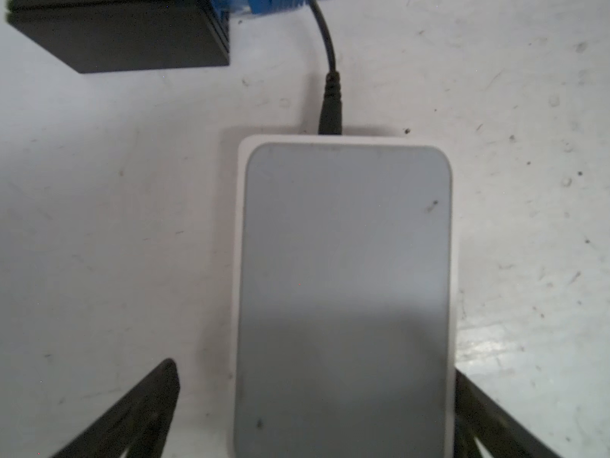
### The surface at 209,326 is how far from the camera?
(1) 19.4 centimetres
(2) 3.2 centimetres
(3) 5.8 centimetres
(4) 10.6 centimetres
(4)

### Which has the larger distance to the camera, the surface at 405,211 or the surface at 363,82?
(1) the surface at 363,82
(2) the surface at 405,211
(1)

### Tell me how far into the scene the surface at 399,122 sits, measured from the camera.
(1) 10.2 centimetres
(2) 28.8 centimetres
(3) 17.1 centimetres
(1)

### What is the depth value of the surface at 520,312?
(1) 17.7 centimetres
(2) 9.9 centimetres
(2)

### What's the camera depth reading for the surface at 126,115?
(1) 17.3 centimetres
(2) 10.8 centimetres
(2)

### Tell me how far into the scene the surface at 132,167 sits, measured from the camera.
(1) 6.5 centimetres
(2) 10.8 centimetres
(2)

